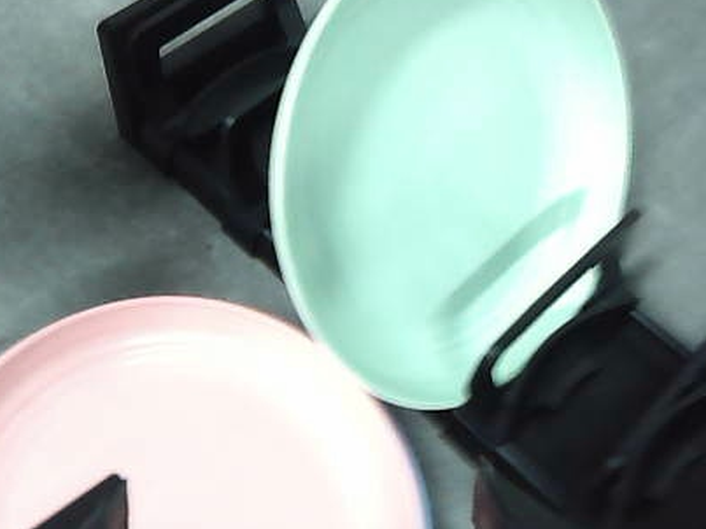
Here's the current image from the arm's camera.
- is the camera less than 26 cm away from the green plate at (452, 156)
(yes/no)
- No.
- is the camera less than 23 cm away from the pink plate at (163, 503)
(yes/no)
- No.
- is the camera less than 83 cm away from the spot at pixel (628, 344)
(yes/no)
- Yes.
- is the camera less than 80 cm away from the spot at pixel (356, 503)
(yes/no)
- Yes.
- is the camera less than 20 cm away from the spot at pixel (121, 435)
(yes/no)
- No.
